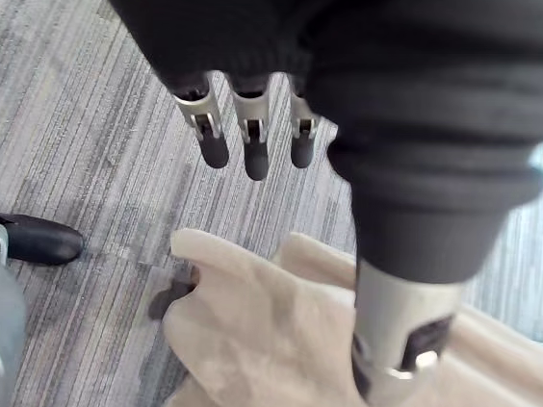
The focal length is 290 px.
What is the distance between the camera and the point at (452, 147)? The point at (452, 147) sits about 0.051 m away.
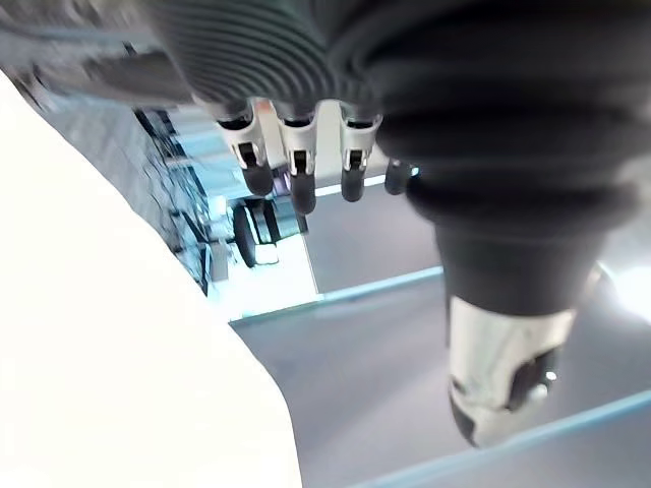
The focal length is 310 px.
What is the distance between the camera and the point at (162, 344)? The point at (162, 344) sits about 0.158 m away.
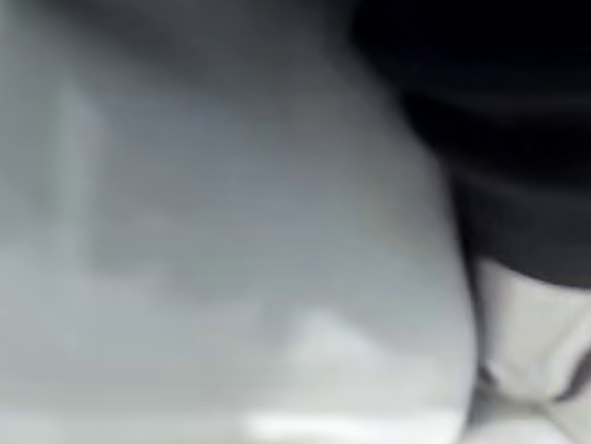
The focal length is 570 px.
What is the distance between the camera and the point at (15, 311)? The point at (15, 311) sits about 0.079 m away.
